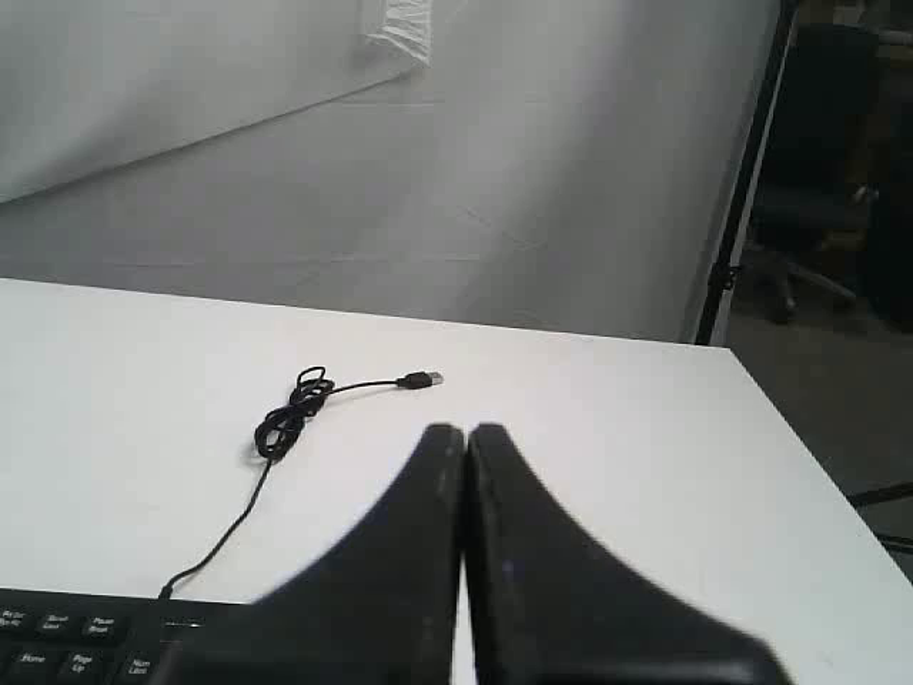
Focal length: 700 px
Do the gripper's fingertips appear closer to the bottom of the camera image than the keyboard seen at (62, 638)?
No.
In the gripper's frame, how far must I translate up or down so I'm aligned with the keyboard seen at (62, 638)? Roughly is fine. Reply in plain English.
Move 16 centimetres down.
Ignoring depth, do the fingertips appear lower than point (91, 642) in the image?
No.
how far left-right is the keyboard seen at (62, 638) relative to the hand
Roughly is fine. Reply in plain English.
Approximately 17 centimetres to the left.
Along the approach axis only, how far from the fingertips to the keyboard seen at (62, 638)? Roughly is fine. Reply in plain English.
Close to 14 centimetres.
